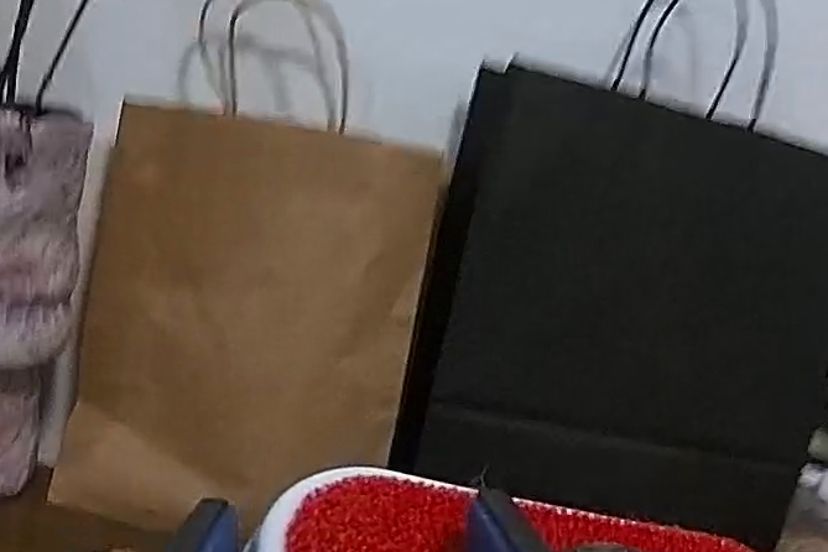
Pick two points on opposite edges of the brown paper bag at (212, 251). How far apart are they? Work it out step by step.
True size ~ 20.4 cm
Edges: (98, 229), (417, 292)
Apparent size = sqrt((417 - 98)**2 + (292 - 229)**2) = 325 px
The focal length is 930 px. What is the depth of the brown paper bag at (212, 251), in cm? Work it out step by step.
Distance = focal length * true size / apparent size = 930 * 20.4 / 325 = 58.4 cm
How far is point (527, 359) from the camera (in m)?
0.523
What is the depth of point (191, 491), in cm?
55.5
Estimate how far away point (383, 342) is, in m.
0.552
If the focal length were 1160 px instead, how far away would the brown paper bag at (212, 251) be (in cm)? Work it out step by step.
Distance = focal length * true size / apparent size = 1160 * 20.4 / 325 = 72.8 cm
